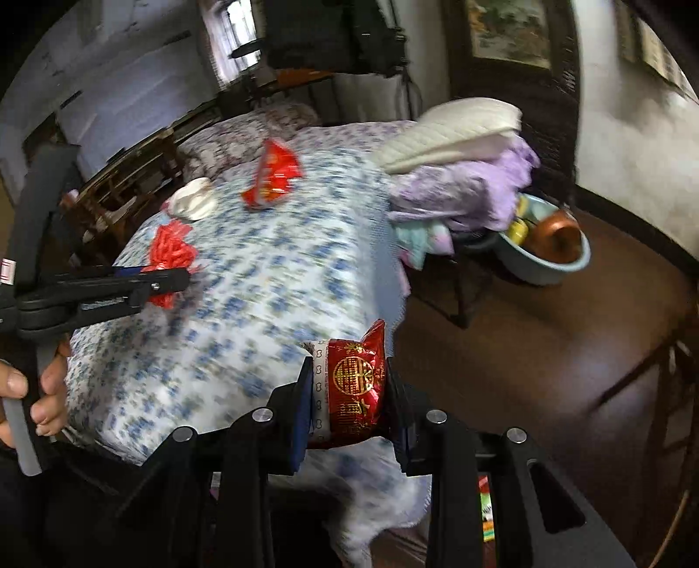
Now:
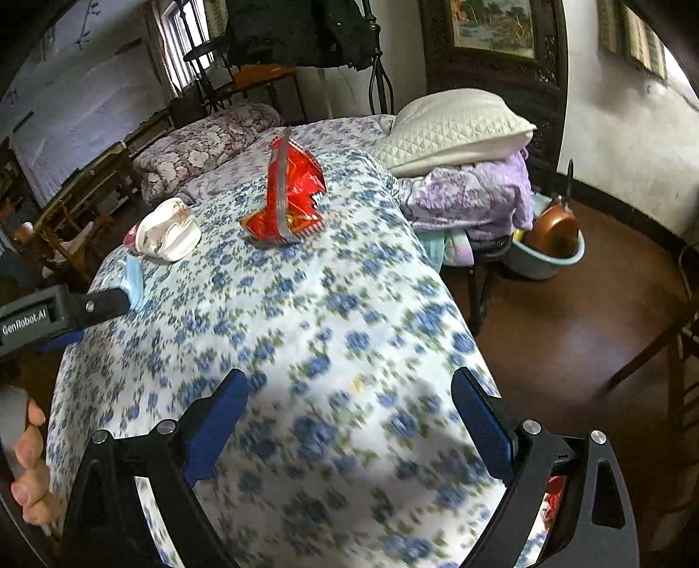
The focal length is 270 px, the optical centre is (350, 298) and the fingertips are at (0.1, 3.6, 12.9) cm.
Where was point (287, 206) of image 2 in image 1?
[265, 182]
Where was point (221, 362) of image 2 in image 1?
[203, 272]
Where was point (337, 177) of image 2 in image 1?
[317, 167]
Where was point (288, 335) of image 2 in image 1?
[244, 257]
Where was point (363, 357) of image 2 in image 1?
[276, 267]
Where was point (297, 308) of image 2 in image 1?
[255, 244]
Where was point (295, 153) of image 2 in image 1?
[278, 149]
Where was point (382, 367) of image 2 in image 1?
[283, 273]
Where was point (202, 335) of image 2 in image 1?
[198, 259]
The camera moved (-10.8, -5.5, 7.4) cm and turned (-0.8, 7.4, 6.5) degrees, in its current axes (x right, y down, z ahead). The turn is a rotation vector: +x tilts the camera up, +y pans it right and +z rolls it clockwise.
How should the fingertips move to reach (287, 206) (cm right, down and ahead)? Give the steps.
Match in image 1: (265, 182)
Lens distortion: too large to triangulate
Estimated depth: about 20.7 cm
Right of the camera: about -5.1 cm
Down from the camera: about -7.5 cm
Offset = (right, down, depth) - fingertips = (-5.1, -7.5, 20.7) - (0.1, 3.6, 12.9) = (-5.2, -11.1, 7.8) cm
Is that point where the fingertips would close? no
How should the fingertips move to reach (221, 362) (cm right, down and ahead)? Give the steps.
Match in image 1: (203, 272)
Lens distortion: too large to triangulate
Estimated depth: about 16.8 cm
Right of the camera: about -8.9 cm
Down from the camera: about 4.5 cm
Offset = (right, down, depth) - fingertips = (-8.9, 4.5, 16.8) - (0.1, 3.6, 12.9) = (-9.0, 0.9, 3.9) cm
Is that point where the fingertips would close? no
